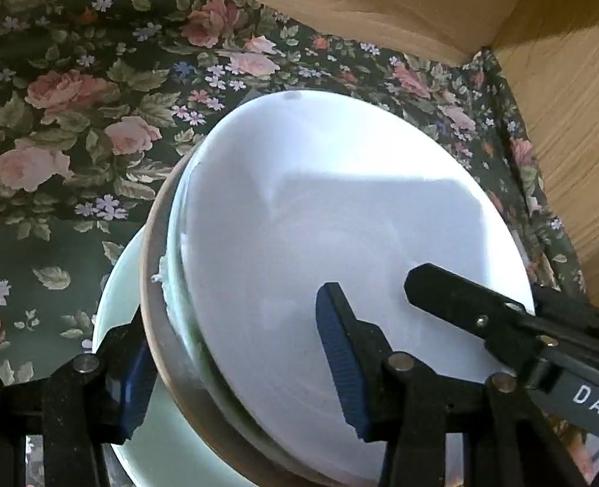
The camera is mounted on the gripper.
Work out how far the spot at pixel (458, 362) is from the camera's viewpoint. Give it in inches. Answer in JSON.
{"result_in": 5.5}
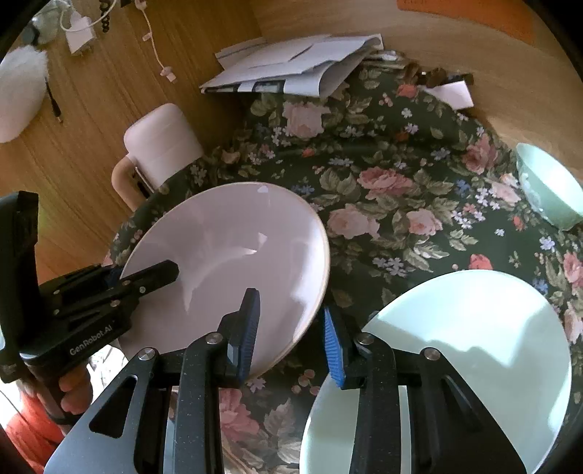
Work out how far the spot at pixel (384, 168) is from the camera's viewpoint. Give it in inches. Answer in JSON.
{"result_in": 9.1}
